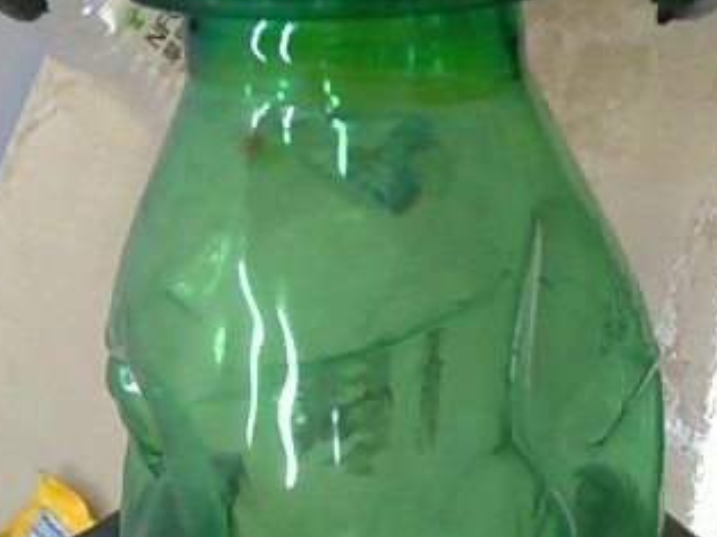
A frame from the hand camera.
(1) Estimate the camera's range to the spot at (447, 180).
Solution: Roughly 6.3 cm.
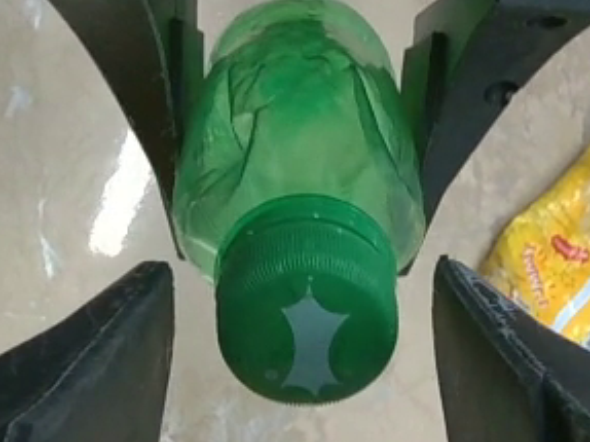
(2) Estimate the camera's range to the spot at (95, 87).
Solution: Roughly 49.0 cm.
